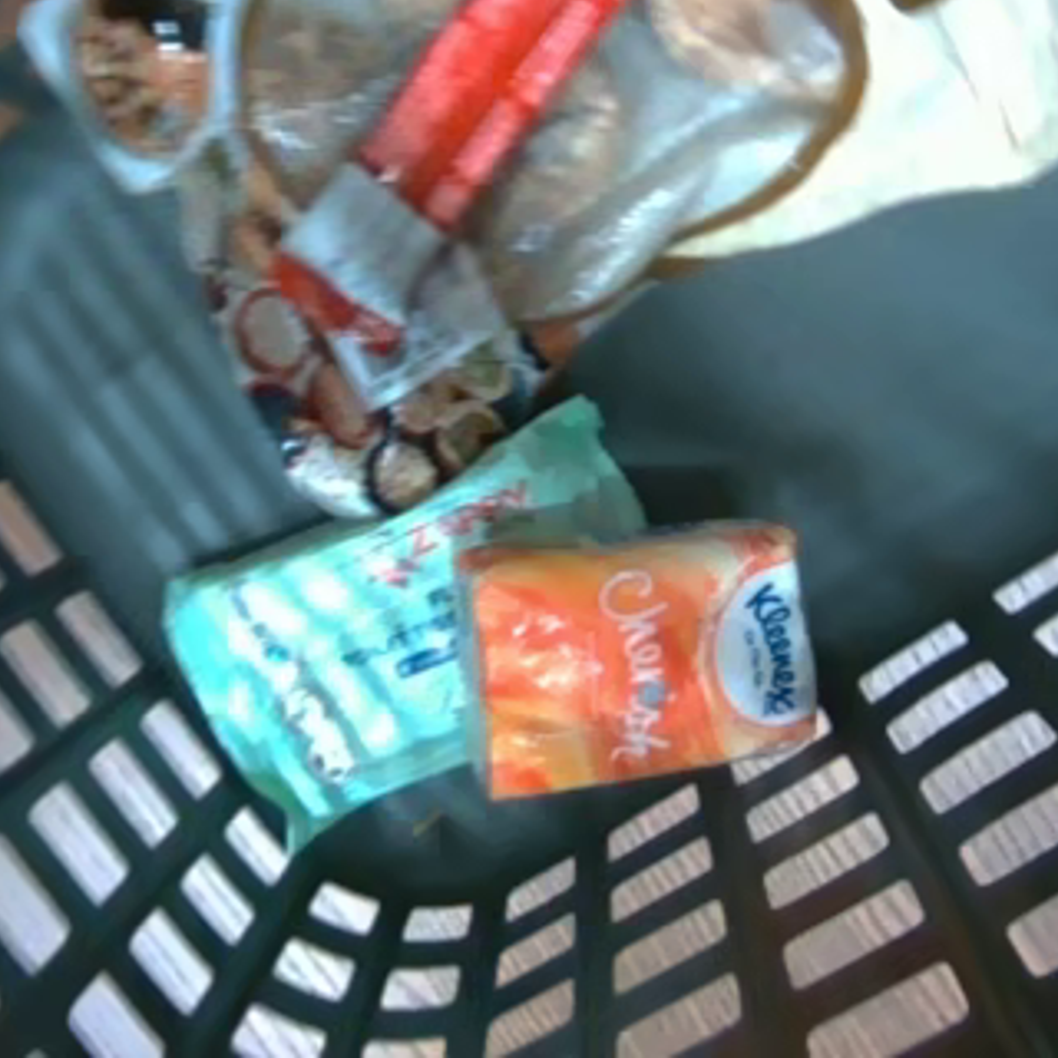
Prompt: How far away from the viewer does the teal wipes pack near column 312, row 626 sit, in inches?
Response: 10.5

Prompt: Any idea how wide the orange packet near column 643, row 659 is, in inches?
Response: 2.0

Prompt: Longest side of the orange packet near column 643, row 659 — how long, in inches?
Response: 2.9

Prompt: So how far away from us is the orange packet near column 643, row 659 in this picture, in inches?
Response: 9.0

